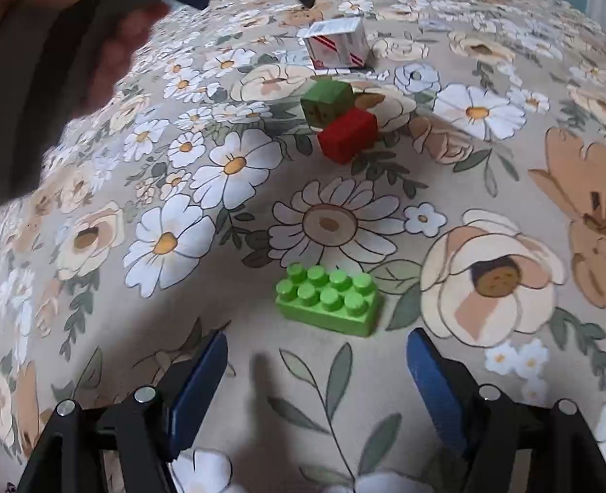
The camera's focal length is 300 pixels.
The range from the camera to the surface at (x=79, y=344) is 16.5 cm.
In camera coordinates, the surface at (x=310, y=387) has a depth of 12.1 cm.
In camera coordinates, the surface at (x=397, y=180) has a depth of 17.4 cm.
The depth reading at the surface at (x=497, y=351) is 10.4 cm.
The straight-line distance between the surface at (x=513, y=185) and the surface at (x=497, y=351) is 10.7 cm.
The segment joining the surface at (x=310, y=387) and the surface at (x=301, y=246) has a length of 7.7 cm.
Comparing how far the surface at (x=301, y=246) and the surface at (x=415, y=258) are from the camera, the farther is the surface at (x=301, y=246).
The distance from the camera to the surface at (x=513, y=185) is 14.9 cm.
